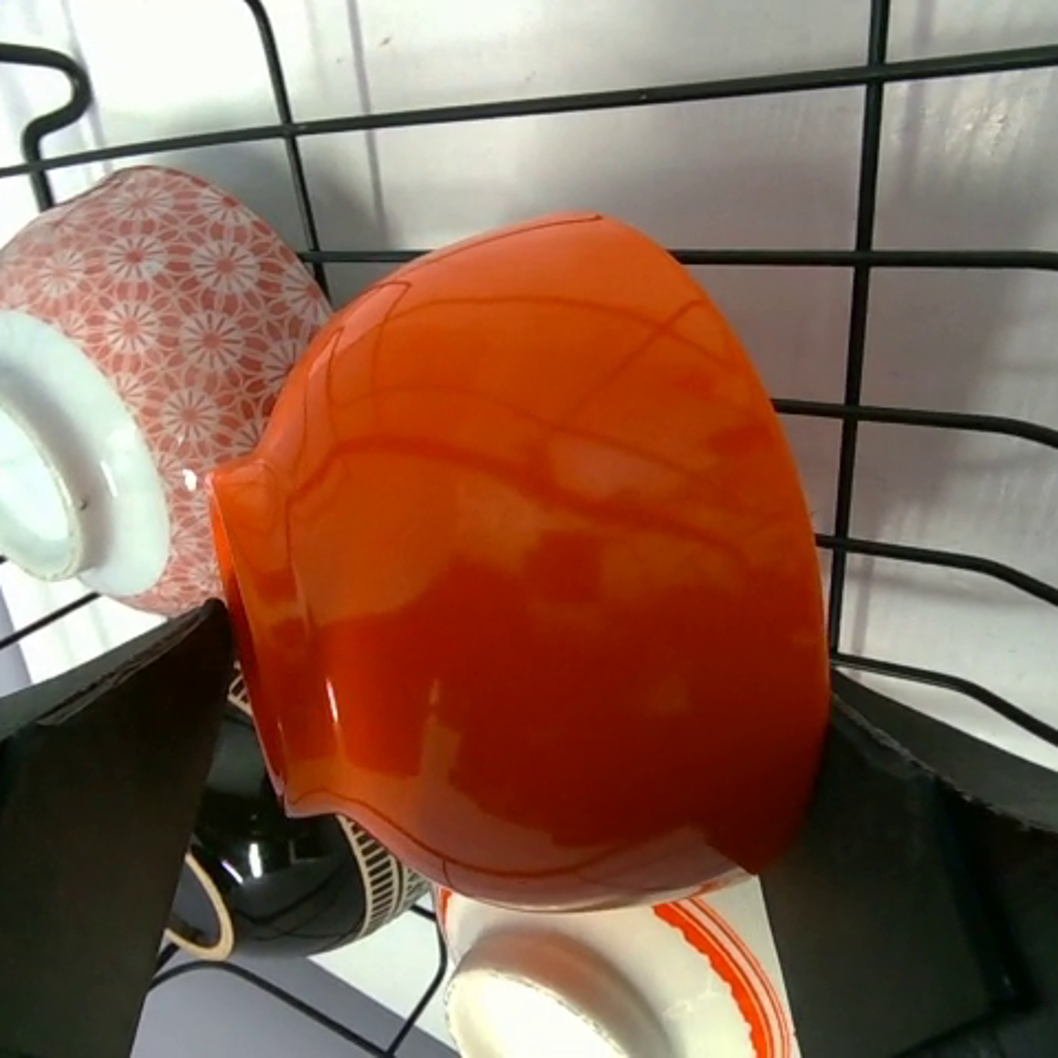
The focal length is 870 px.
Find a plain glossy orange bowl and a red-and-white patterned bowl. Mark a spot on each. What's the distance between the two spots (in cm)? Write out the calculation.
Plain glossy orange bowl: pixel (536, 554), depth ≈ 9.2 cm
Red-and-white patterned bowl: pixel (120, 375), depth ≈ 17.5 cm
Gap across the image ≈ 8.9 cm
Depth gap = 17.5 - 9.2 = 8.3 cm
Distance = √(gap across the image² + depth gap²) = √(8.9² + 8.3²) = 12.2 cm
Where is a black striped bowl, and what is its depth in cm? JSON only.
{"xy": [283, 871], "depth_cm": 22.3}
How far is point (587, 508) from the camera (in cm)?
9.1
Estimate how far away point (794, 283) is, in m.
0.165
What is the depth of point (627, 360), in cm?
9.3
